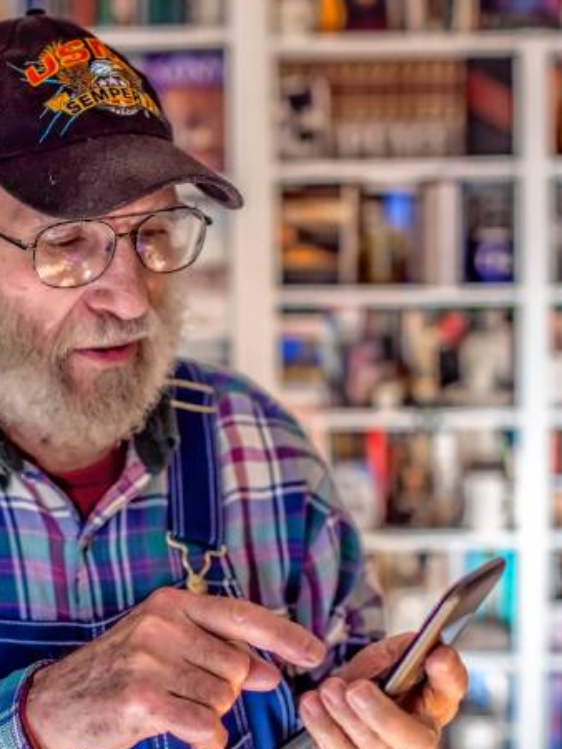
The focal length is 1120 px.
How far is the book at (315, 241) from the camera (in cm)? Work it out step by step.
Opposite edges: (319, 185), (319, 285)
Real size ≈ 27.3 cm
Size in the image = 285 - 185 = 100 px
Depth = focal length * real size / size in the image = 1120 * 27.3 / 100 = 305.8 cm
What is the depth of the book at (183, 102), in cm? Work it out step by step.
Opposite edges: (214, 49), (214, 169)
Real size ≈ 32.0 cm
Size in the image = 169 - 49 = 120 px
Depth = focal length * real size / size in the image = 1120 * 32.0 / 120 = 298.7 cm
